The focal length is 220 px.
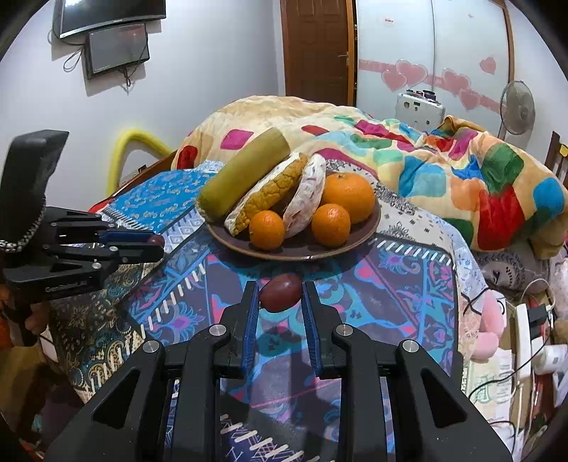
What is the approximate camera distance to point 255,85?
1.926m

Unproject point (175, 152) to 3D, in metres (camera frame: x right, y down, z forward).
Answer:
(-0.391, -0.315, 0.734)

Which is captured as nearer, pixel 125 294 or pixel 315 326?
pixel 315 326

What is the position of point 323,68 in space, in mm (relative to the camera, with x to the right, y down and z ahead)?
(523, -1885, 1915)

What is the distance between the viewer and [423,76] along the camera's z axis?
1.133 metres

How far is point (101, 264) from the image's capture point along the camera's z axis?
118 mm

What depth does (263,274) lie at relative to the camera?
187mm

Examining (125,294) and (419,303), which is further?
(125,294)

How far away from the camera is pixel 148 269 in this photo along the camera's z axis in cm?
19.4

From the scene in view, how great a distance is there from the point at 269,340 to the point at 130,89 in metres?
1.459

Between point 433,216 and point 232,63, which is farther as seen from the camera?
point 232,63

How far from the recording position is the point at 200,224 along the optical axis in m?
0.250

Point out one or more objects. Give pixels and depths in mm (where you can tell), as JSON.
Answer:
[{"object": "yellow hoop", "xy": [135, 142]}, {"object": "bright patchwork blanket", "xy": [444, 164], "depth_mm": 439}, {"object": "power strip", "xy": [525, 320]}]

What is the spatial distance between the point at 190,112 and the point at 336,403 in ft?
5.756

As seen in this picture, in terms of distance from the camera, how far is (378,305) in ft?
0.505

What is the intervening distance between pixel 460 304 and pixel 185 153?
805 mm

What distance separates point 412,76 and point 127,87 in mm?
2062

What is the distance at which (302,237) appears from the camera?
211 mm
